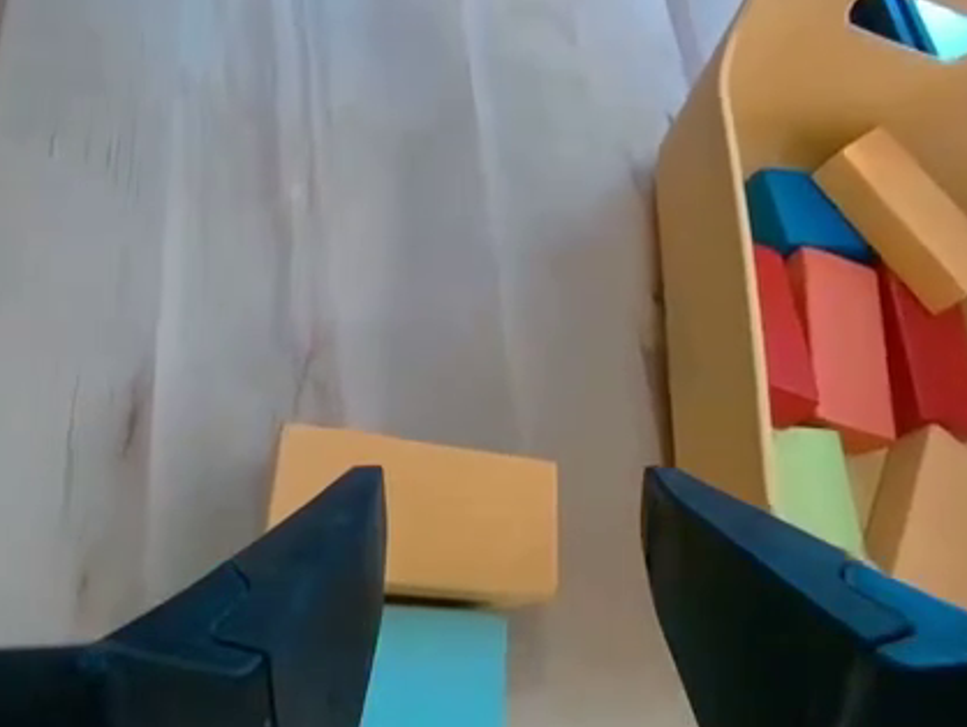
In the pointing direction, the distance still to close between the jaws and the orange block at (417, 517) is 4 cm.
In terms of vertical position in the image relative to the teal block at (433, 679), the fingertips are further up.
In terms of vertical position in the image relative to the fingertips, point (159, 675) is further down.
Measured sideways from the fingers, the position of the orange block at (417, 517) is 2 cm left.
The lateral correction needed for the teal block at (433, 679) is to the left.
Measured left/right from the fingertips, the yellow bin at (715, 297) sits 6 cm right.
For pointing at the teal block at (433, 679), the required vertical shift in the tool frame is down.
